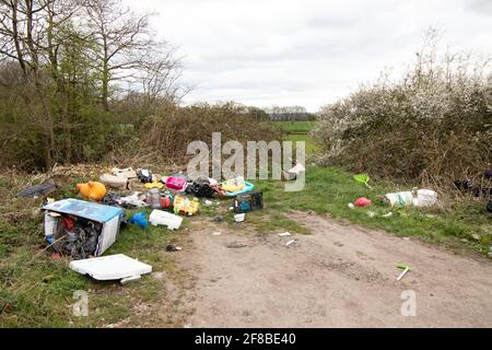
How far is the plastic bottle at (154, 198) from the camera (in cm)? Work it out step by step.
Opposite edges: (153, 188), (155, 208)
True size ≈ 36.8 cm
Apparent size = sqrt((155 - 153)^2 + (208 - 188)^2) = 20 px
Focal length ≈ 370 px
Depth = focal length * true size / apparent size = 370 * 36.8 / 20 = 680.8 cm
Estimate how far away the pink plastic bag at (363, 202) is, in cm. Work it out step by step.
Opposite edges: (354, 202), (371, 202)
True size ≈ 32.4 cm
Apparent size = 371 - 354 = 17 px
Depth = focal length * true size / apparent size = 370 * 32.4 / 17 = 705.2 cm
